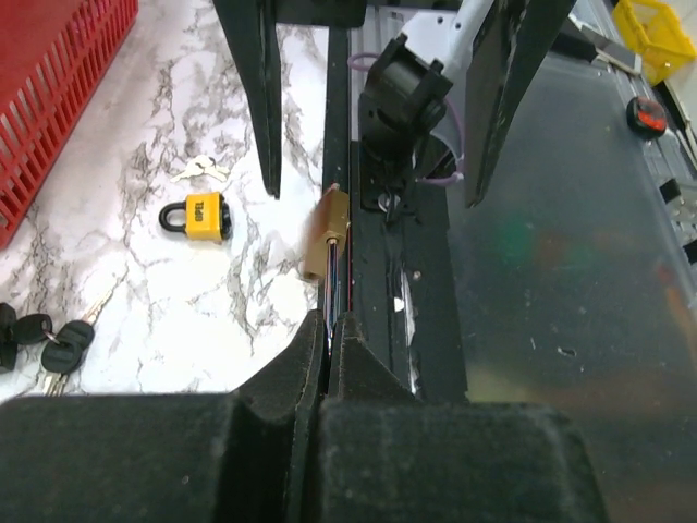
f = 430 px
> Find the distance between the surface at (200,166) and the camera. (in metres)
~0.484 metres.
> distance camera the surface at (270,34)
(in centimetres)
~14.5 centimetres.
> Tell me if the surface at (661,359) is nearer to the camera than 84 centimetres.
Yes.
